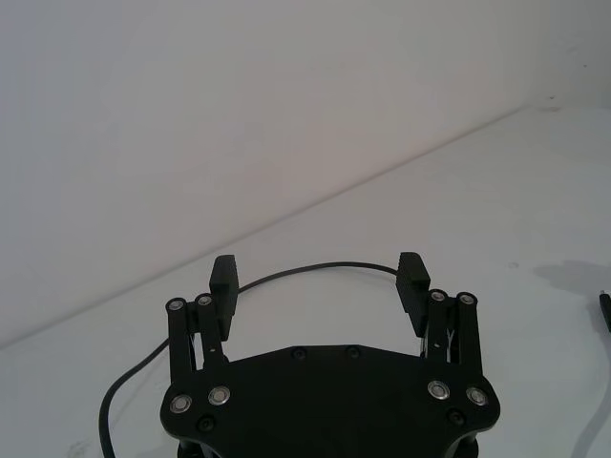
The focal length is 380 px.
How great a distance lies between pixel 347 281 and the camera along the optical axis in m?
0.35

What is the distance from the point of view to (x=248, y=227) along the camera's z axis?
46.0 centimetres

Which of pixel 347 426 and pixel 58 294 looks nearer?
pixel 347 426

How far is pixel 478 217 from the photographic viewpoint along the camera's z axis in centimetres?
40.5

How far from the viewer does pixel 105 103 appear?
1.057ft

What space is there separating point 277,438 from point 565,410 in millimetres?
218

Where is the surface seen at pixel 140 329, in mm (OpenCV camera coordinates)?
(-160, 97, 365)

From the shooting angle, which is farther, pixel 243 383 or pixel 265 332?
pixel 265 332

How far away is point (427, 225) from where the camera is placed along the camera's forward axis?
1.321 ft

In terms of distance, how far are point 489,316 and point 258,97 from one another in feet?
0.97

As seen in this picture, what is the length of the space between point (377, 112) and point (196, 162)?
23.8 cm

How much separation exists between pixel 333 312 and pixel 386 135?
0.28 m

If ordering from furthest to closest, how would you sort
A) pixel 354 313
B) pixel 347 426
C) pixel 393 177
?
1. pixel 393 177
2. pixel 354 313
3. pixel 347 426

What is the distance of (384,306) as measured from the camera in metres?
0.32

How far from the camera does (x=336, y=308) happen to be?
328 millimetres

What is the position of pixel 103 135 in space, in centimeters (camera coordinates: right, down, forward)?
(-18.0, -8.4, 33.3)

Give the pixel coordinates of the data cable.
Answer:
(276, 274)

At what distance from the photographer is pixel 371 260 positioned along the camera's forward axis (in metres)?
0.37
